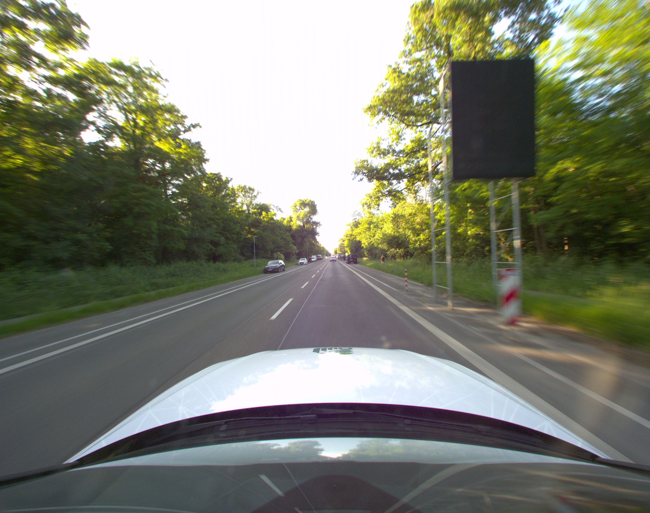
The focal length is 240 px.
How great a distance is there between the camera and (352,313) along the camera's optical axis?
652 centimetres

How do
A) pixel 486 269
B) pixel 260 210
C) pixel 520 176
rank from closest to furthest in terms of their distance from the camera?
pixel 520 176
pixel 486 269
pixel 260 210

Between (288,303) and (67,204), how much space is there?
21271 mm

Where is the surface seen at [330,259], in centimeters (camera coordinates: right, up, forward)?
(35, -121, 7392)

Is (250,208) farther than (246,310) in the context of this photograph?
Yes

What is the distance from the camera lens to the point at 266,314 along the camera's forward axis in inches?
259

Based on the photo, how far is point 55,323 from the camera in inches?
282

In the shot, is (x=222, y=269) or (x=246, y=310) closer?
(x=246, y=310)

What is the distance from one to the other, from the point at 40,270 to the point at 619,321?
2331 cm

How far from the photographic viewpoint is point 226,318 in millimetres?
6249

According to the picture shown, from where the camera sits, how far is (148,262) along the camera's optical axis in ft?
64.4

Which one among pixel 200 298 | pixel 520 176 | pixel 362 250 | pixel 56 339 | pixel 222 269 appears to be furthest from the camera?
pixel 362 250

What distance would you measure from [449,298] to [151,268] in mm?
21914

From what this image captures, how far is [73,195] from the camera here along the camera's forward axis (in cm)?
1642

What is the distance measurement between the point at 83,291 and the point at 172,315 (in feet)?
29.9

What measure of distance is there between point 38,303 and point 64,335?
7.00 metres

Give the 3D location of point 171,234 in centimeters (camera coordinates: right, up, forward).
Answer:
(-1474, 194, 2267)

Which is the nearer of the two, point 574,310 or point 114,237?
point 574,310

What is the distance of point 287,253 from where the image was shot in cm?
6679

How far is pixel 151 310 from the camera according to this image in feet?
27.9

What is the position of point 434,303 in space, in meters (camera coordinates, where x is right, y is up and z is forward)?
(3.29, -1.50, 7.61)

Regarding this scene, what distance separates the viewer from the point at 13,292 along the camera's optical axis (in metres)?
10.1

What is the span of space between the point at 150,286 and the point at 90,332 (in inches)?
461
